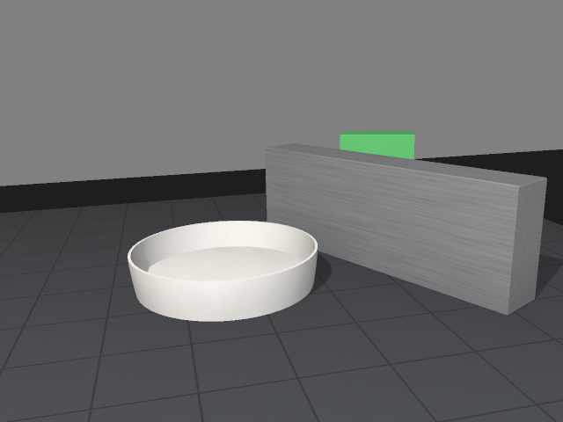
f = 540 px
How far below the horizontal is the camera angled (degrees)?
15
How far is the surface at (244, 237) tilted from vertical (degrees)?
7
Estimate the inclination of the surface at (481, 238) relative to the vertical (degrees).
0
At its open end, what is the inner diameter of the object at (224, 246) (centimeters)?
11.4
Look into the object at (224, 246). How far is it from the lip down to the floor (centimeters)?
1.9
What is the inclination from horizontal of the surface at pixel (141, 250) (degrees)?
85
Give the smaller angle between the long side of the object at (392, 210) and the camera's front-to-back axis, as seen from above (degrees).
40
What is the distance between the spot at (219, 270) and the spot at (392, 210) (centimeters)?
11.7
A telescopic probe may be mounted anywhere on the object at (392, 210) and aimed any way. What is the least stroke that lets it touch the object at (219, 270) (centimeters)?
2.4
